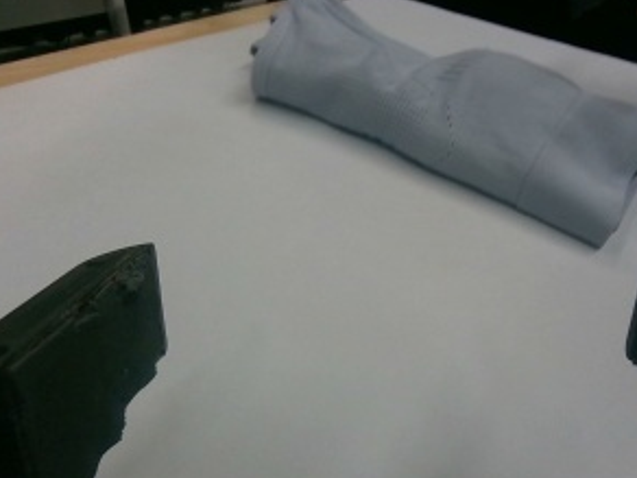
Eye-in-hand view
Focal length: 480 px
At what distance from the camera does the cloth at (467, 125) appear? No need to be exact. -> about 29 cm
What's the camera-distance offset of the point at (389, 201) beyond the point at (273, 271)? No need to be exact. -> about 5 cm
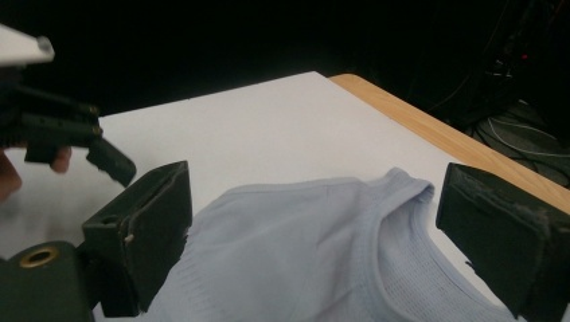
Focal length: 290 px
At what distance from the camera does the strap at (395, 195) appear? No need to be exact. -> about 27 cm
What's the camera-distance offset of the point at (506, 24) beyond the point at (432, 150)? No need to be exact. -> about 77 cm
